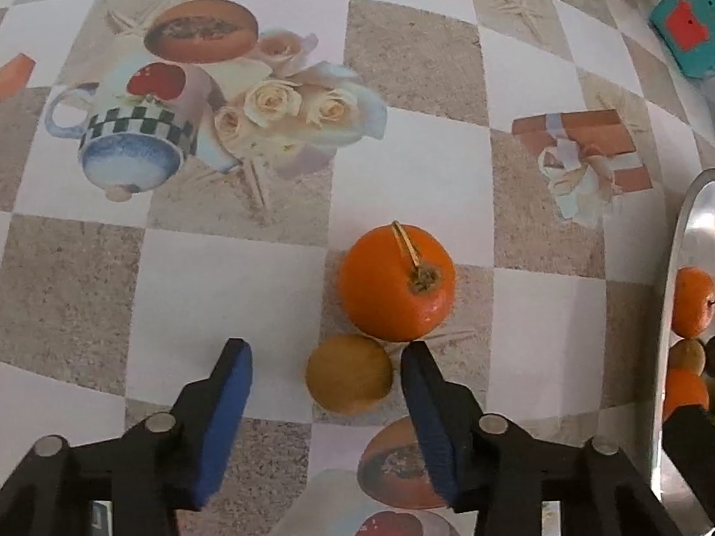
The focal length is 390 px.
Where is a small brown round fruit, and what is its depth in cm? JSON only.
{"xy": [348, 373], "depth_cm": 10.9}
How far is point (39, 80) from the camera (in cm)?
13.7
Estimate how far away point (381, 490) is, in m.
0.120
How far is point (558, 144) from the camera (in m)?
0.157
